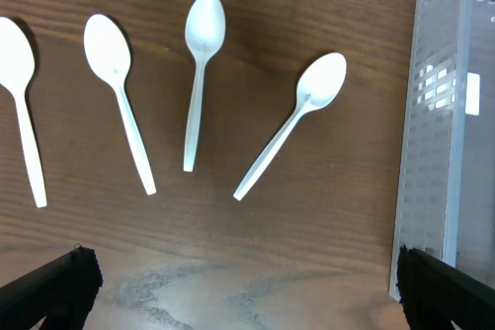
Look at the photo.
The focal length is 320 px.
From the jaws, how far left or right is the white plastic utensil seen at (8, 48), in cm? Roughly is fine. Count right as positive. Answer: -21
How far do I shift left or right to line up with the spoon seen at (322, 78), in cm? Roughly is fine. Positive means right. Answer: 8
wrist view, how much up or down to line the jaws with the white plastic utensil seen at (8, 48), in cm? Roughly is fine. Positive means up. Answer: 3
